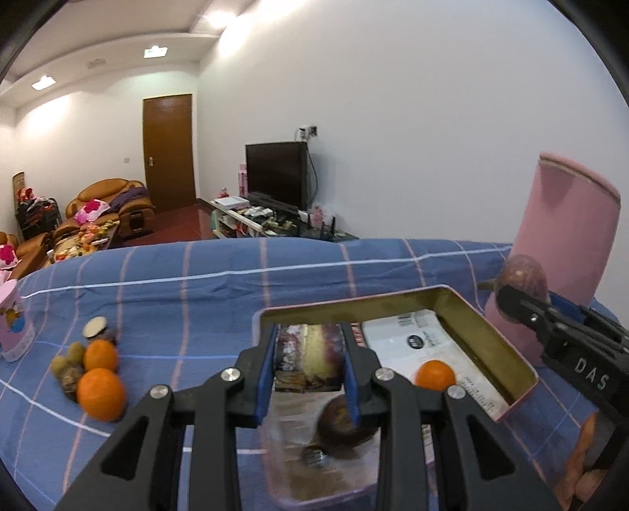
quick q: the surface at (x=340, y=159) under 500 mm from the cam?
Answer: No.
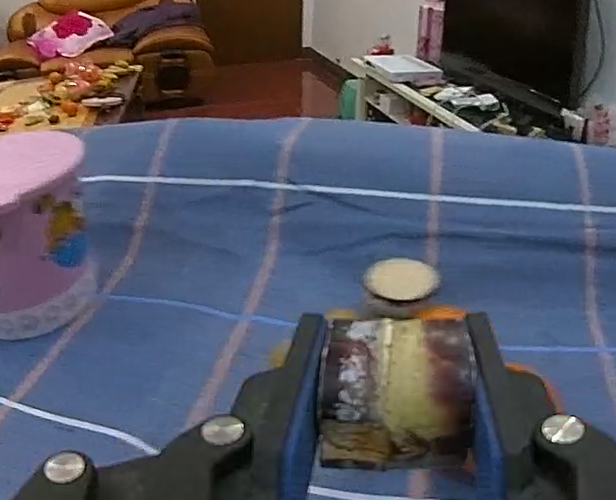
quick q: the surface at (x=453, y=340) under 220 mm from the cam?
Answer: Yes.
